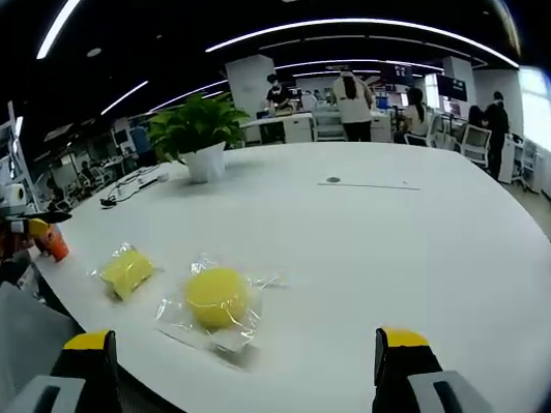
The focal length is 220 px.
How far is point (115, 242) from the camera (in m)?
0.543
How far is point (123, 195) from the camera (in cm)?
99.0
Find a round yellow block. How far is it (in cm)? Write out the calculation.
Location: (215, 293)
Opposite edges: (185, 298), (248, 298)
Span in pixels = 248 - 185 = 63 px
Actual span ≈ 7.9 cm
Depth = focal length * actual span / span in pixels = 220 * 7.9 / 63 = 27.6 cm
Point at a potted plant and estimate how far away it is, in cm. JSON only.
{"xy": [193, 133], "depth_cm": 65.9}
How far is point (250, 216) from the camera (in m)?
0.484
